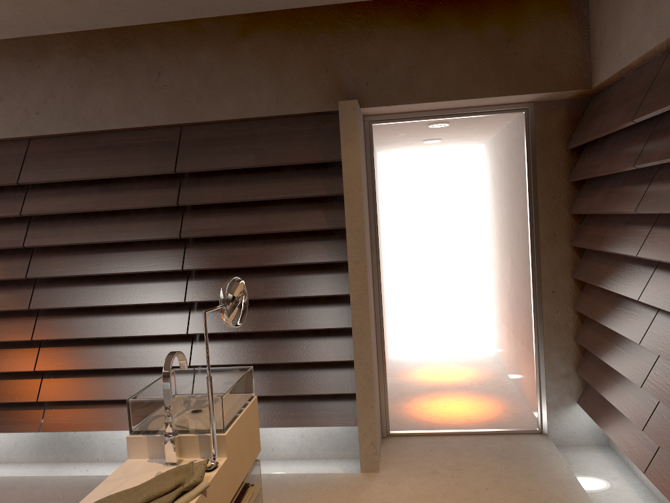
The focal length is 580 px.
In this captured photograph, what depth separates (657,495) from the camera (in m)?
2.82

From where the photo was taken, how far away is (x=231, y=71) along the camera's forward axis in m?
3.36

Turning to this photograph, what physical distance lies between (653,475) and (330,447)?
69.6 inches

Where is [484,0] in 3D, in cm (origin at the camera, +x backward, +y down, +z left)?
(-318, -137, -82)

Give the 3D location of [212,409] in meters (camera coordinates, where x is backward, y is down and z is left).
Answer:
(-1.90, 0.52, 0.40)

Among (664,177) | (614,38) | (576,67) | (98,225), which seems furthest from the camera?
(98,225)

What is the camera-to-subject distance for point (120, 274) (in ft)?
11.6

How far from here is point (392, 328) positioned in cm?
362

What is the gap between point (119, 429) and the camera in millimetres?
3489

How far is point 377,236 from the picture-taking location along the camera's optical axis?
359cm

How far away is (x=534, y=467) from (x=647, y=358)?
92cm

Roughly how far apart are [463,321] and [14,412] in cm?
286

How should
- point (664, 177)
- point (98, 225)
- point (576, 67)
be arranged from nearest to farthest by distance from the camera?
1. point (664, 177)
2. point (576, 67)
3. point (98, 225)

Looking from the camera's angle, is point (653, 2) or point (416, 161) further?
point (416, 161)

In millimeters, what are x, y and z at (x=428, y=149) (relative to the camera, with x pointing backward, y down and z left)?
(-3534, -624, -568)

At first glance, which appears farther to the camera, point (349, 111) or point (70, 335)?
point (70, 335)

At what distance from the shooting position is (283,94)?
10.9 feet

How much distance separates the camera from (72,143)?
355 centimetres

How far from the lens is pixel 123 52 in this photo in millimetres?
3427

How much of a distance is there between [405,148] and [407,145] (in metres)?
0.02

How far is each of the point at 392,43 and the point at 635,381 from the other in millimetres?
2120

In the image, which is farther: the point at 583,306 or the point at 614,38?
the point at 583,306

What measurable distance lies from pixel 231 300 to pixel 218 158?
5.02ft
